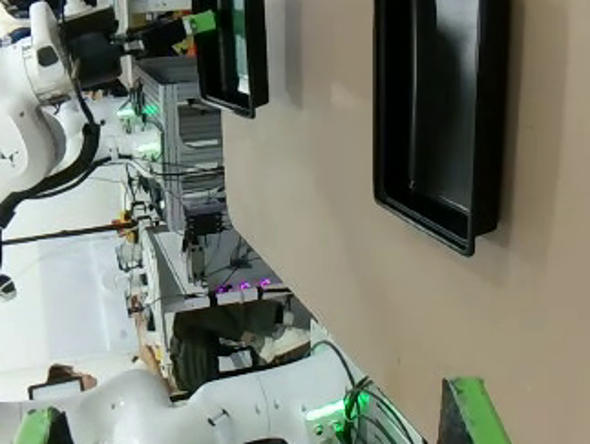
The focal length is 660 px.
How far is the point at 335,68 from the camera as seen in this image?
2.078 feet

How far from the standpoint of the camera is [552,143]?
365mm

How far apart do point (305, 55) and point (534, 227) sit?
38.5 cm

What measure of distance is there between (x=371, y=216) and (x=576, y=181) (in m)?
0.27

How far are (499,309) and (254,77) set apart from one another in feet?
1.40

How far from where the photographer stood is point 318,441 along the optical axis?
3.398ft

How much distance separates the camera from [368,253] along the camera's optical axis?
2.047 feet

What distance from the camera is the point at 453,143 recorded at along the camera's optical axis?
0.46m

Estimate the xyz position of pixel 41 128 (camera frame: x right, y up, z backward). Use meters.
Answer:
(-0.302, 0.112, -0.743)

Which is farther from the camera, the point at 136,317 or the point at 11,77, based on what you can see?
the point at 136,317

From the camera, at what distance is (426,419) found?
1.796ft

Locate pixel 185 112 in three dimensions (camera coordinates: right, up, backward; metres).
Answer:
(-0.453, 0.454, -2.690)

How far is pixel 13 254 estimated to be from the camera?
9.315 ft

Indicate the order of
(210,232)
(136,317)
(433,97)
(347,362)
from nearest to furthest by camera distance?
1. (433,97)
2. (347,362)
3. (136,317)
4. (210,232)

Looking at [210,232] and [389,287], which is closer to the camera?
[389,287]

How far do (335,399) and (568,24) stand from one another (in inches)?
32.22

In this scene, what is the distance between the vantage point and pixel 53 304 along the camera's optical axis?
8.963ft

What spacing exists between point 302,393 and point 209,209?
1.91 meters

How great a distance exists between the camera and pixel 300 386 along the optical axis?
1.05m

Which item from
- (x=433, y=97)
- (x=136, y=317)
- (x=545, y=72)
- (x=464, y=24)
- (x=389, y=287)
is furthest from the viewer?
(x=136, y=317)

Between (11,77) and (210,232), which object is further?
(210,232)

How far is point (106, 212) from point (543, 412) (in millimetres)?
3001

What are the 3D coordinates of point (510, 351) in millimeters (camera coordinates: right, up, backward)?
(147, -88, -429)
